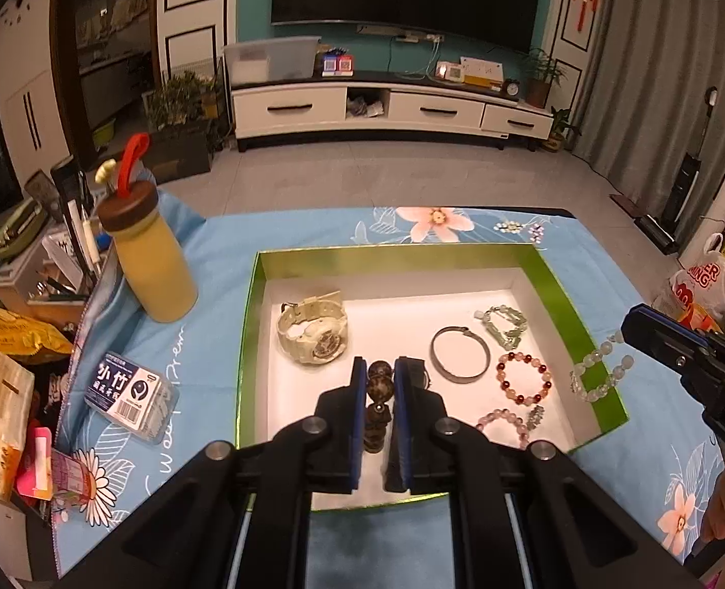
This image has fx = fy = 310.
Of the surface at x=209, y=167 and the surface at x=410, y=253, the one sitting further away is the surface at x=209, y=167.
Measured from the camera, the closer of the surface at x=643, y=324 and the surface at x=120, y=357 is the surface at x=643, y=324.
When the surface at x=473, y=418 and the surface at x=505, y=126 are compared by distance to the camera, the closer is the surface at x=473, y=418.
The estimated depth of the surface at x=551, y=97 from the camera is 172.6 cm.
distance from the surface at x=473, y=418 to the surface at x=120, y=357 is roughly 32.3 cm
